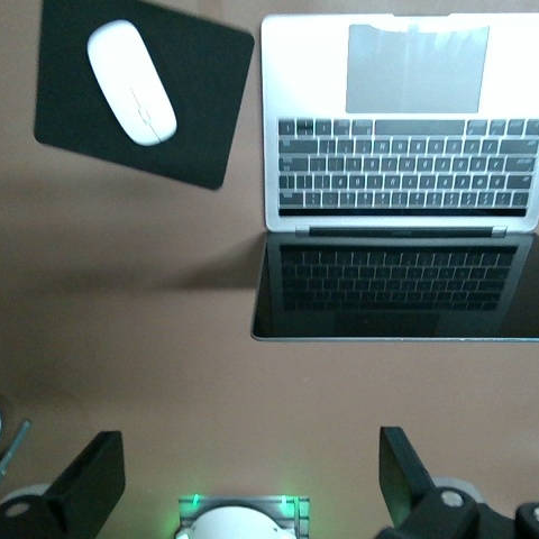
**What's the depth of the silver-grey laptop at (408, 122) in this frame (mm)? Leave out the unit.**
441

**Move the end effector until it points at the silver-grey laptop at (408, 122) — how far in each direction, sideways and vertical (mm)? Leave out the unit. Count right and down as positive.**
(139, -191)

**Is the white mouse at (131, 84) further left than the gripper is? Return a boolean.**
True

**Measured only along the gripper's pointing direction, how far away from the fingertips is the white mouse at (131, 84) (mm)? Leave out the unit.**
275

**wrist camera vertical offset from the gripper axis to the white mouse at (131, 84)
Answer in mm. Leave out the unit. Use signs: + is down.**
-222

